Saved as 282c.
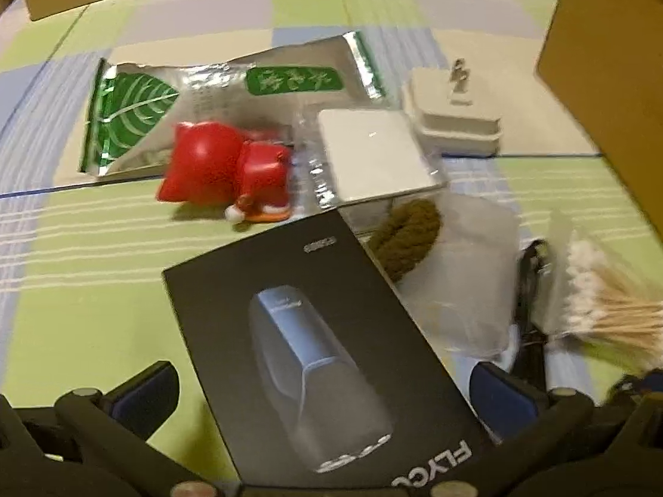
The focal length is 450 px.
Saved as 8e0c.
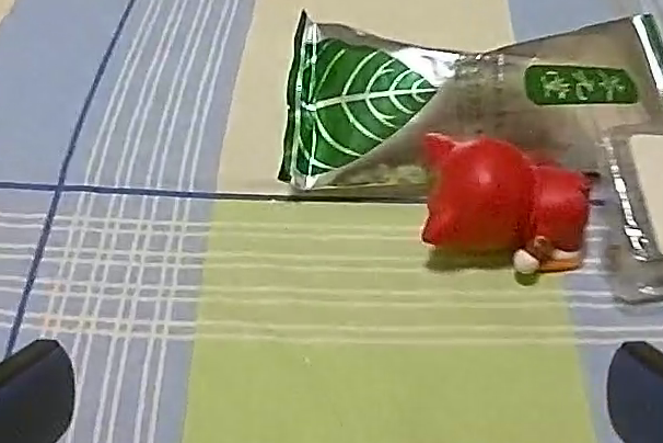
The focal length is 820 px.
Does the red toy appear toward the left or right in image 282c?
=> left
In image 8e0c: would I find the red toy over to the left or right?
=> right
